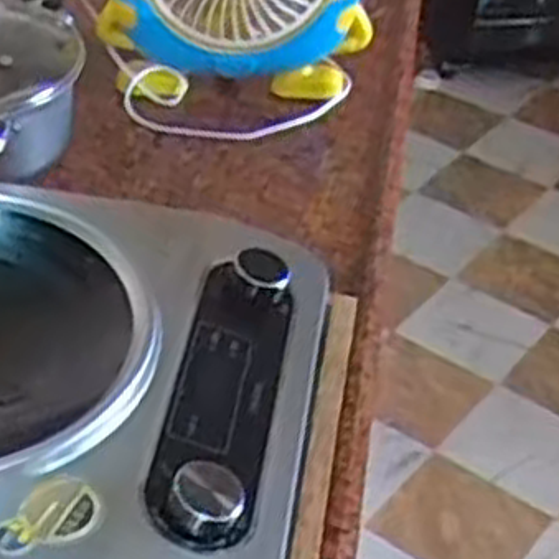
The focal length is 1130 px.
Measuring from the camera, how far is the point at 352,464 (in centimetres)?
79.3

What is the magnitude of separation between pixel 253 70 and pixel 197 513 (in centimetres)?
72.1

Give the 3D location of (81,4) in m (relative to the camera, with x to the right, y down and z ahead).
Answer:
(-0.217, -0.302, 1.241)

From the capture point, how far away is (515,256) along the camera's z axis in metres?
2.623

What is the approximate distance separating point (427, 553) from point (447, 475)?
0.452 feet

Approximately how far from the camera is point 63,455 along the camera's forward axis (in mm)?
632

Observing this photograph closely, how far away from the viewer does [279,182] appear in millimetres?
1114

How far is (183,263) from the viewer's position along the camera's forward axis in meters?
0.796

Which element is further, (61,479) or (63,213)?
(63,213)

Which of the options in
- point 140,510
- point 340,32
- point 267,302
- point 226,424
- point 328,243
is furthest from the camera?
point 340,32

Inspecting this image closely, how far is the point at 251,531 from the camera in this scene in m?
0.624

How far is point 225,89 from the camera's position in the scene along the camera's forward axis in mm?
1254

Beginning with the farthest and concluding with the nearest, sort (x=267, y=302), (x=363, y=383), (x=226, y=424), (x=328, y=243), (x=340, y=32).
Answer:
(x=340, y=32) > (x=328, y=243) > (x=363, y=383) > (x=267, y=302) > (x=226, y=424)

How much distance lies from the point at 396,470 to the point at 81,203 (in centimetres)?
125.3

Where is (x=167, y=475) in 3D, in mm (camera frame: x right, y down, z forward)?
(-63, 110, 628)

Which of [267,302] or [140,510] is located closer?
[140,510]

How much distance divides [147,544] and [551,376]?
173.0cm

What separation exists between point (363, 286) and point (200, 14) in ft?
1.388

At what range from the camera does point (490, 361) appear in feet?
7.443

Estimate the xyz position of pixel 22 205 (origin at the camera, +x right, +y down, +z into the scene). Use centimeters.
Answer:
(-18.5, -5.4, 80.2)

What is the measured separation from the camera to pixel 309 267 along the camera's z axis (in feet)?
2.769

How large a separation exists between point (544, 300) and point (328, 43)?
1388 millimetres

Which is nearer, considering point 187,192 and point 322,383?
point 322,383
